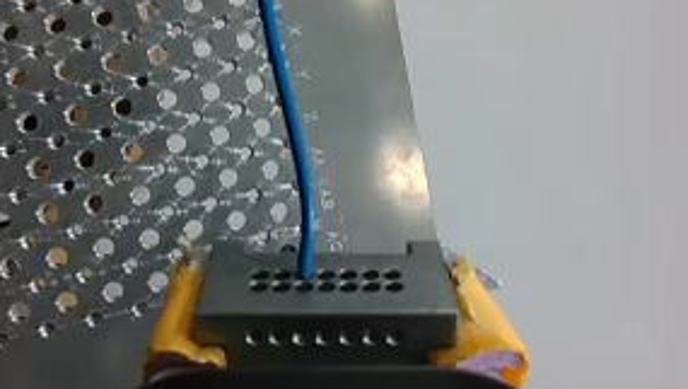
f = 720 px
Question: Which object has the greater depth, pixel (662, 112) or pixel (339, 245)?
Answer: The more distant is pixel (662, 112).

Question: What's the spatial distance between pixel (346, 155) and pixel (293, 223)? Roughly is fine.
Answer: It's about 4 cm.

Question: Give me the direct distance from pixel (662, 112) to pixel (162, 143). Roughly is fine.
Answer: Straight line: 27 cm.

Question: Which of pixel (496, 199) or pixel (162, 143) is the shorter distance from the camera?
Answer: Pixel (162, 143) is the nearer one.

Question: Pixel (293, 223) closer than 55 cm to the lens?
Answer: yes

